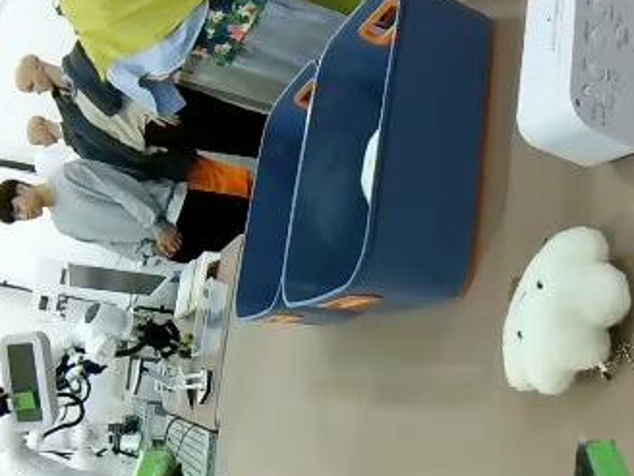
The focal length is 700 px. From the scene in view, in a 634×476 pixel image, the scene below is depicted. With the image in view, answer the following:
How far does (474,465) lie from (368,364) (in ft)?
0.73

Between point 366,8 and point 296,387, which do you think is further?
point 296,387

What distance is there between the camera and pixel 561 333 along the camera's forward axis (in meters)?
0.36

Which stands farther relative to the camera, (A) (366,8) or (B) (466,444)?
(A) (366,8)

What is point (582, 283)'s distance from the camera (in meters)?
0.35

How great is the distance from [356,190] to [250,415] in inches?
19.57

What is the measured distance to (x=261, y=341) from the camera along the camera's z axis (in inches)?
42.57

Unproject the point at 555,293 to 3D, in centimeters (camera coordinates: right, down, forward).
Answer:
(13.0, 3.0, 36.6)

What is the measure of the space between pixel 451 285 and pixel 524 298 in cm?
14.4

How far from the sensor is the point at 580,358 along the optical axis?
0.36m

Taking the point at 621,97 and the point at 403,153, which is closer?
the point at 621,97

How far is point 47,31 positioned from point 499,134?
571.0cm

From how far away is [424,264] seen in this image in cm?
51.6

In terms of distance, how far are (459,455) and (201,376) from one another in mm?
1878

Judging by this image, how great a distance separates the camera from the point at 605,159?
0.38 m

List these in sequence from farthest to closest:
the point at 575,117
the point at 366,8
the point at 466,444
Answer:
the point at 366,8, the point at 466,444, the point at 575,117

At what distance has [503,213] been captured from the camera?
0.51m

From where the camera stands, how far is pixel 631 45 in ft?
1.20

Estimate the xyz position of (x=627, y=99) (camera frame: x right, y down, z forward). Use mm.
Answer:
(171, -79, 360)

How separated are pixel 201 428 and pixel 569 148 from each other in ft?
6.76

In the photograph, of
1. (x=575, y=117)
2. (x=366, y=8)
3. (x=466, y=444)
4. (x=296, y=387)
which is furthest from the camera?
(x=296, y=387)

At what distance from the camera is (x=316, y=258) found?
686 millimetres

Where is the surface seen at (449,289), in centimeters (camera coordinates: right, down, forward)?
(10.2, 4.0, 53.6)
